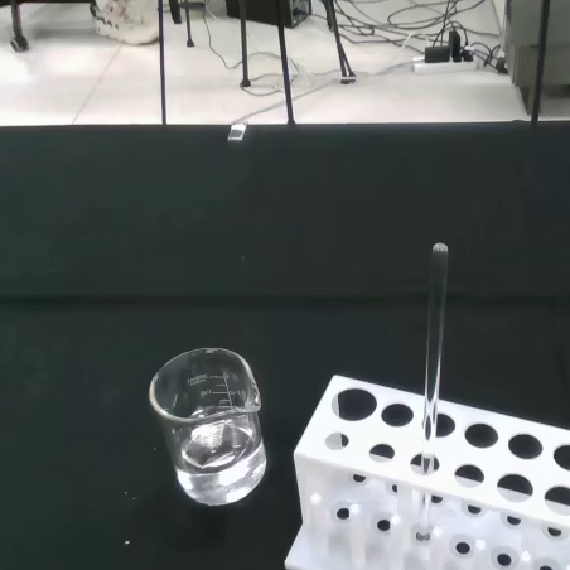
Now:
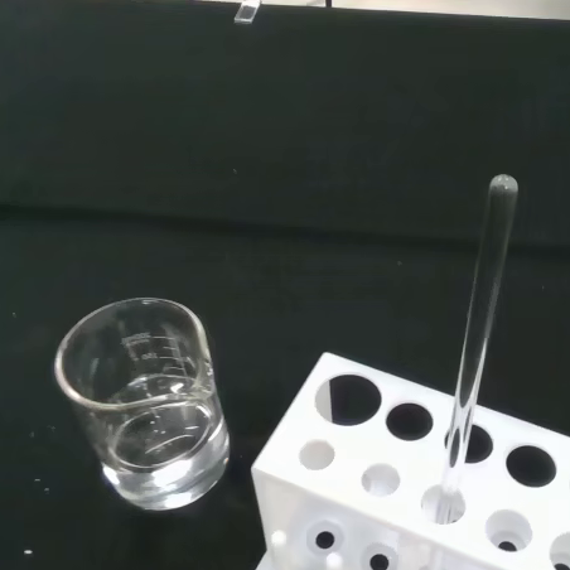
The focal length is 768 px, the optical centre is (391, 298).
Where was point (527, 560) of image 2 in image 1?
[482, 491]
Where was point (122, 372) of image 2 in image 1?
[191, 404]
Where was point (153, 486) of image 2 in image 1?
[216, 484]
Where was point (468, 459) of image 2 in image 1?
[438, 434]
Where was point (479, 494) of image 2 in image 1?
[448, 456]
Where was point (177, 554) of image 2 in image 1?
[237, 532]
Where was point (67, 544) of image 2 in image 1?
[156, 533]
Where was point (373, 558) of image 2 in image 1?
[379, 522]
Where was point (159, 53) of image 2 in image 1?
[173, 171]
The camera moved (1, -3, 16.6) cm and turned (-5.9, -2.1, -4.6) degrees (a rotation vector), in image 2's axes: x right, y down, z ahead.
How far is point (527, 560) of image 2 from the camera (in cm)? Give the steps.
Match in image 1: (482, 491)
Lens distortion: small
With the camera's turn undone = (482, 491) rotated by (5.9, 2.1, 4.6) degrees = (496, 417)
Disparity in y = 417 - 560 = -143 px
Pixels from centre = 417 - 298 = 119 px
Depth = (focal length * move down - pixels from centre * move ahead) / disparity = (768 * (-3) - 119 * 16.6) / (-143) = (-2304 - 1975.4) / (-143) = -4279.4 / (-143) = 29.9 cm
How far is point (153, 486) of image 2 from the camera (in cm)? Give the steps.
Match in image 1: (216, 484)
Lens distortion: small
With the camera's turn undone = (216, 484) rotated by (5.9, 2.1, 4.6) degrees = (237, 388)
Disparity in y = 388 - 486 = -98 px
Pixels from centre = 388 - 298 = 90 px
Depth = (focal length * move down - pixels from centre * move ahead) / disparity = (768 * (-3) - 90 * 16.6) / (-98) = (-2304 - 1494) / (-98) = -3798 / (-98) = 38.8 cm
